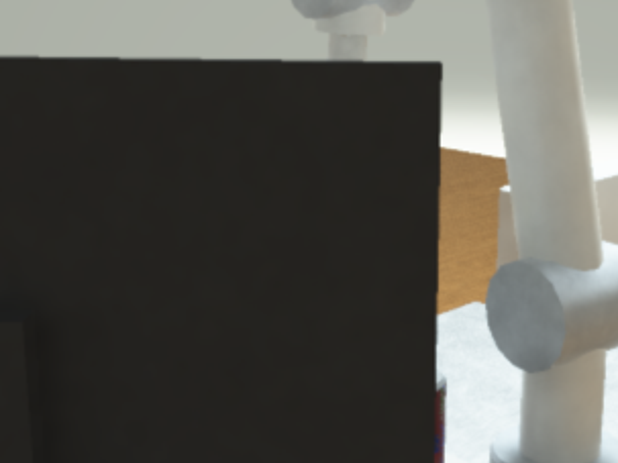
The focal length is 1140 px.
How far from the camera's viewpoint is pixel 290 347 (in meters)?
0.812

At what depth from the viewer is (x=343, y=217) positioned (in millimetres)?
785

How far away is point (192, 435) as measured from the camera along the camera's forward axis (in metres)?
0.834

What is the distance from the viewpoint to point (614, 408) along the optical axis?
1311mm

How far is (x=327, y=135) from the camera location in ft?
2.529
